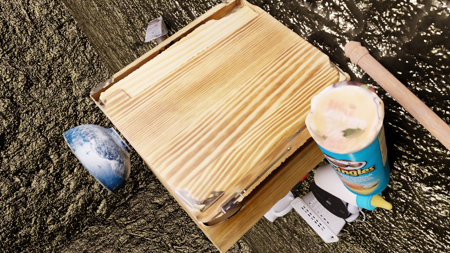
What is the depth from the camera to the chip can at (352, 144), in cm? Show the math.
Edge pixels: (324, 89), (387, 185)
True span across the view: about 14.3 cm
Span in the image = sqrt((387 - 324)^2 + (185 - 89)^2) = 115 px
Focal length: about 320 px
Distance = focal length * true span / span in the image = 320 * 14.3 / 115 = 39.8 cm
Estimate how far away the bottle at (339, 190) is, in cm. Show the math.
Edge pixels: (318, 166), (390, 209)
True span across the view: about 14.5 cm
Span in the image = sqrt((390 - 318)^2 + (209 - 166)^2) = 84 px
Distance = focal length * true span / span in the image = 320 * 14.5 / 84 = 55.2 cm
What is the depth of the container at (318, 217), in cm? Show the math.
Edge pixels: (296, 197), (338, 240)
True span across the view: about 14.5 cm
Span in the image = sqrt((338 - 296)^2 + (240 - 197)^2) = 60 px
Distance = focal length * true span / span in the image = 320 * 14.5 / 60 = 77.3 cm
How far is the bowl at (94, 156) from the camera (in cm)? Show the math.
Edge pixels: (75, 126), (124, 184)
True span across the view: about 11.2 cm
Span in the image = sqrt((124 - 75)^2 + (184 - 126)^2) = 76 px
Distance = focal length * true span / span in the image = 320 * 11.2 / 76 = 47.2 cm
